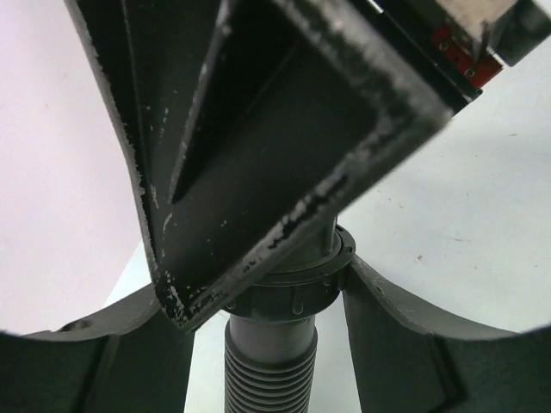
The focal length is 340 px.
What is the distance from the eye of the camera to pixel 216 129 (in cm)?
6.4

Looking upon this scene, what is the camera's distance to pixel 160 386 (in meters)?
0.088

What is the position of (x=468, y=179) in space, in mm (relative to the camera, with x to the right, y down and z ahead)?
(181, -28, 317)

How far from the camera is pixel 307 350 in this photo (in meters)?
0.150

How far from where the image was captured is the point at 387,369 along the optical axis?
0.279ft

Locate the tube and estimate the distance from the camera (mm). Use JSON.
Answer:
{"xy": [269, 369], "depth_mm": 141}

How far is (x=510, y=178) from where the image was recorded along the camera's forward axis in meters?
0.296

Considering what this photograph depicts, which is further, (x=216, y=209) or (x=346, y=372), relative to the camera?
(x=346, y=372)

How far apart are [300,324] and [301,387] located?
31 millimetres

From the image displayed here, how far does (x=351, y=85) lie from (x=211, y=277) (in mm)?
51

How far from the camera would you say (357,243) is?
0.355m

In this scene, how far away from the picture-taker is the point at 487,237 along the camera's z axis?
0.943 ft

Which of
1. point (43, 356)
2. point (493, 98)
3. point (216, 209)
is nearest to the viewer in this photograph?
point (43, 356)

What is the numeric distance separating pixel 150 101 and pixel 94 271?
56.5 centimetres

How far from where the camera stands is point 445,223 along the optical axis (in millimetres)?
311

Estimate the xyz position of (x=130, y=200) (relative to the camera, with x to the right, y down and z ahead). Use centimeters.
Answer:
(-24.9, -1.4, 56.3)

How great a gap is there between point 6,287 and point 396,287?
55.8cm

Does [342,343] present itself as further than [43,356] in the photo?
Yes
